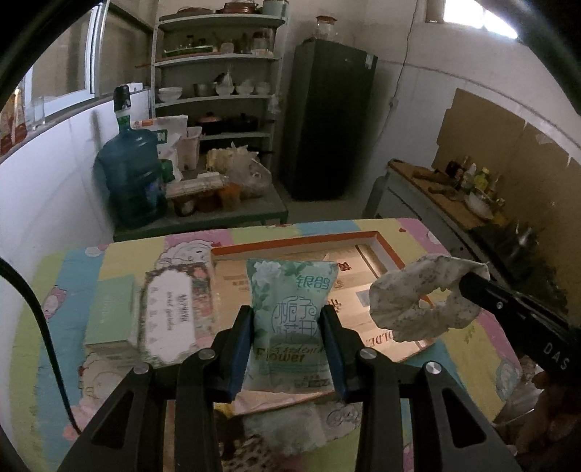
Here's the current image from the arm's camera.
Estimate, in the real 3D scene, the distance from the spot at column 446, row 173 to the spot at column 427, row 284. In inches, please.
56.4 in

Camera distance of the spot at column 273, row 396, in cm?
20.2 cm

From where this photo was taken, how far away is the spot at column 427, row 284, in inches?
5.1 in

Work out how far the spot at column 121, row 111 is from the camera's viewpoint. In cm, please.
51.2 cm

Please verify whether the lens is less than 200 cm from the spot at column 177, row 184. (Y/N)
Y

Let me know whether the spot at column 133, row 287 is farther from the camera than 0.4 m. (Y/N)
N

